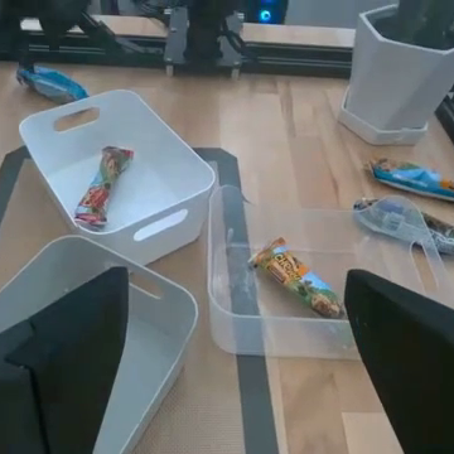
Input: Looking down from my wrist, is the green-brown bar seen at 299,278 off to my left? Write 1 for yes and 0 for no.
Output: 0
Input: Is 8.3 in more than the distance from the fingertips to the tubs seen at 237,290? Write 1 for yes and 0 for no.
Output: 0
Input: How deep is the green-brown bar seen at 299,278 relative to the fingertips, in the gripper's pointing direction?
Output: Roughly 259 mm.
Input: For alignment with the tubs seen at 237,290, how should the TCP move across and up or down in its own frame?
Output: 27 mm right; 150 mm down.
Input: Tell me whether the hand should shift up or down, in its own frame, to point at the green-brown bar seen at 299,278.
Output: Down.
